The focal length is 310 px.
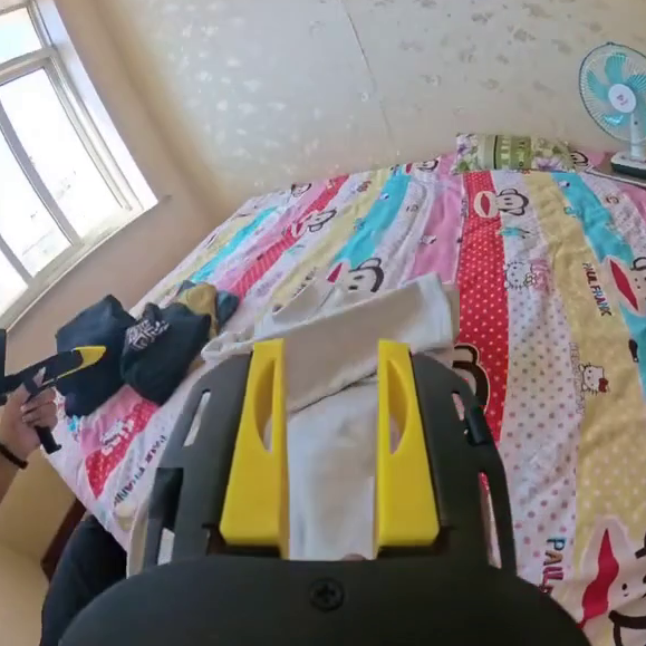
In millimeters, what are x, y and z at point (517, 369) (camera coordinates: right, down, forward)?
(289, 64, 409)

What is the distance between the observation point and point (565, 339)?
41.3 cm

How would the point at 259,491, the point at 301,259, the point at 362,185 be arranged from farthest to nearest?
1. the point at 362,185
2. the point at 301,259
3. the point at 259,491

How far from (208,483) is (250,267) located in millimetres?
1017

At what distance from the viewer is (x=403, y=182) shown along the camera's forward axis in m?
1.18

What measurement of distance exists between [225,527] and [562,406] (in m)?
0.45

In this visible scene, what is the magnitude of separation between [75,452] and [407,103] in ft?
5.61

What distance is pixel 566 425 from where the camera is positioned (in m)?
0.32

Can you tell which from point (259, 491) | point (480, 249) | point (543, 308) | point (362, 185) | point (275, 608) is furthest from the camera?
point (362, 185)

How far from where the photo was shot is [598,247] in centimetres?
53.8

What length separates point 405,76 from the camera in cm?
107.6

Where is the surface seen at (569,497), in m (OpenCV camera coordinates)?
(0.285, 0.192, 0.255)

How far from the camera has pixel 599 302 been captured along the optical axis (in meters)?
0.44

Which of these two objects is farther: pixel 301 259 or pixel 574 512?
pixel 301 259

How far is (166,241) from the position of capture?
67.59 inches

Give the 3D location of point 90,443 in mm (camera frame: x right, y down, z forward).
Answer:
(-581, 283, 614)

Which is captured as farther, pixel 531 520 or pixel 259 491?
pixel 531 520

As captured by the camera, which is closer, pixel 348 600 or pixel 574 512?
pixel 348 600

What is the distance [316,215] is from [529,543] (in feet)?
3.77

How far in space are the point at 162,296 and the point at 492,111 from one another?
5.026ft

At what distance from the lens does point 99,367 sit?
0.72 m

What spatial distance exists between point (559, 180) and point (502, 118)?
42.9cm

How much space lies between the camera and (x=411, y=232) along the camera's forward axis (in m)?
0.84
